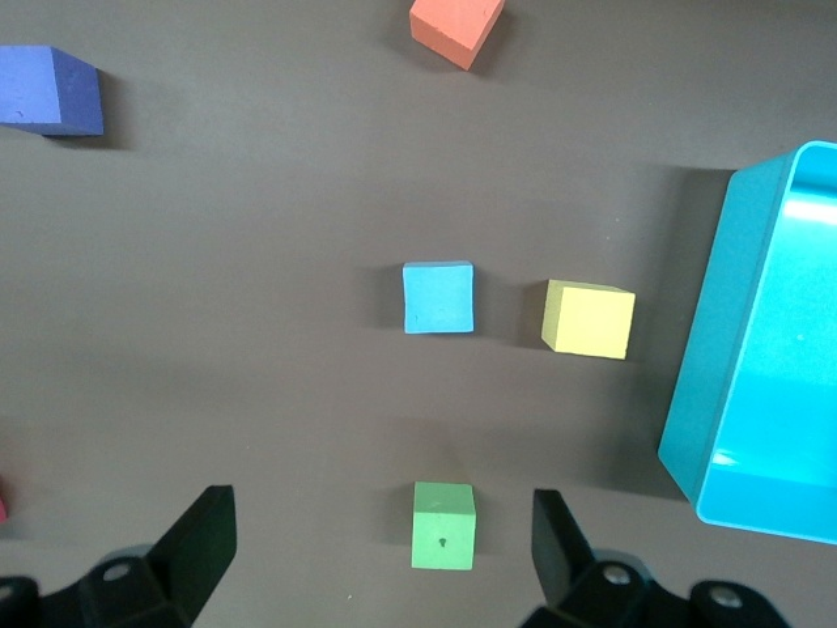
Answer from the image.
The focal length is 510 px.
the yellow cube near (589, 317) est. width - 8 centimeters
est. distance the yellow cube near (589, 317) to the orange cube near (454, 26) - 27 centimeters
